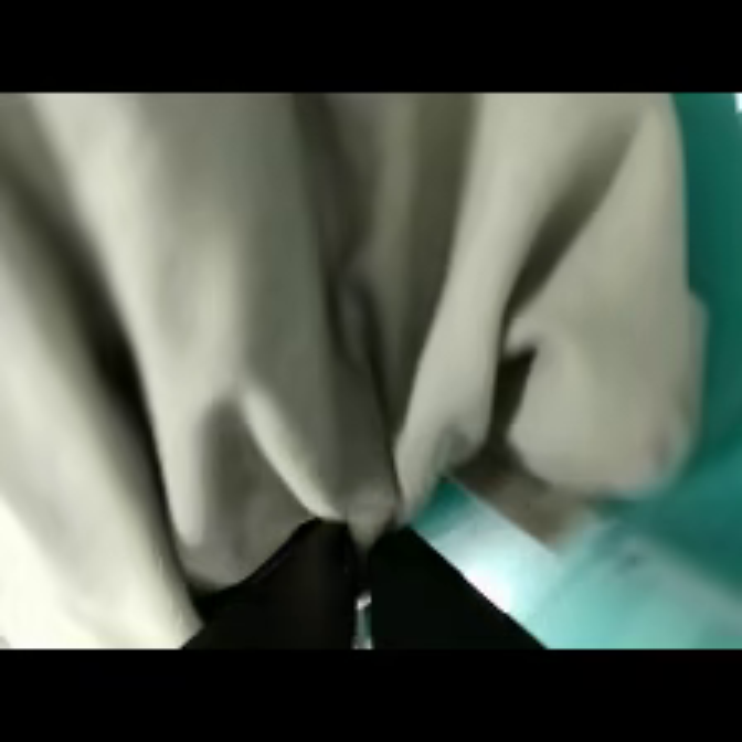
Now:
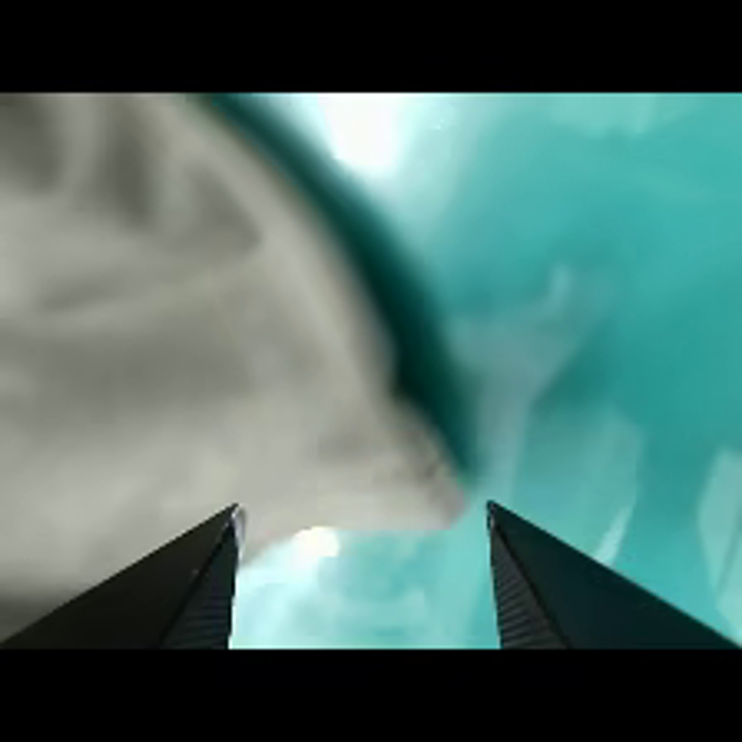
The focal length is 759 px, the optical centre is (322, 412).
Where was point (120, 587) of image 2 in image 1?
on the gripper
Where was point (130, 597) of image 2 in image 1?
on the gripper
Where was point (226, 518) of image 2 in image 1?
on the gripper
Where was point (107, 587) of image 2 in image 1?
on the gripper
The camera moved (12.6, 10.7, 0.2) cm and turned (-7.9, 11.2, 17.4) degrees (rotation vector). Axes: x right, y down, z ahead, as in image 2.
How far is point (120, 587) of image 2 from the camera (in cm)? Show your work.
Same point in image 1: it moves with the camera, so can't triangulate
Estimated depth ≈ 12.4 cm
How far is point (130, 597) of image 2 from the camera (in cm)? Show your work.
Same point in image 1: it moves with the camera, so can't triangulate
Estimated depth ≈ 12.0 cm
